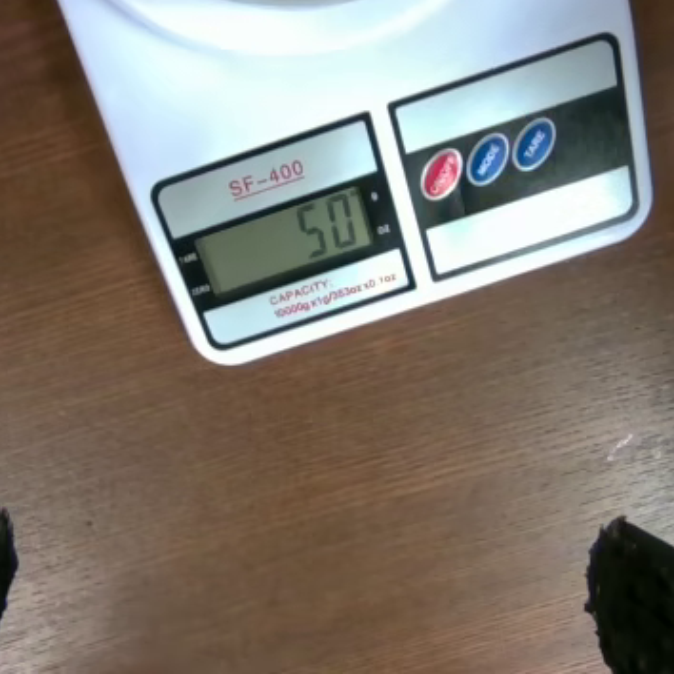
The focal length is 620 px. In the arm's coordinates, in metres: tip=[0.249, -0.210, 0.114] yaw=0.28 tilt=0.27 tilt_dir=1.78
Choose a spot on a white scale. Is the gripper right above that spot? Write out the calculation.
White scale: at (377, 139)
Where the gripper would land: (303, 364)
Error right in the picture: about 0.021 m
Error up in the picture: about 0.074 m
Picture right, in the arm's axes = (cos(yaw), sin(yaw)) = (cos(0.28), sin(0.28)) = (0.961, 0.276)
Picture up, in the arm's axes = (-sin(yaw), cos(yaw)) = (-0.276, 0.961)
Move = error right * picture right + error up * picture up = 0.021 * (0.961, 0.276) + 0.074 * (-0.276, 0.961) = (0.000, 0.077) m
Goal = tip + move = (0.249, -0.210) + (0.000, 0.077) = (0.249, -0.133) m
Distance to move = sqrt(0.000^2 + 0.077^2) = 0.077 m
Lined up (within 0.02 m)? 0.077 >= 0.02, so no
